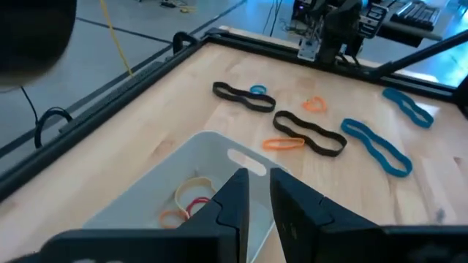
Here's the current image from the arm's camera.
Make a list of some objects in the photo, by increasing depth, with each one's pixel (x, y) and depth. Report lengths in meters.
orange rubber band: [179, 213], 0.296 m
gray plastic bin: [205, 154], 0.323 m
beige rubber band: [197, 181], 0.332 m
black rubber band: [341, 139], 0.441 m
blue rubber band: [357, 129], 0.481 m
orange rubber band: [308, 105], 0.530 m
black rubber band: [222, 90], 0.533 m
blue rubber band: [260, 89], 0.550 m
blue rubber band: [392, 94], 0.604 m
black keyboard: [414, 14], 1.013 m

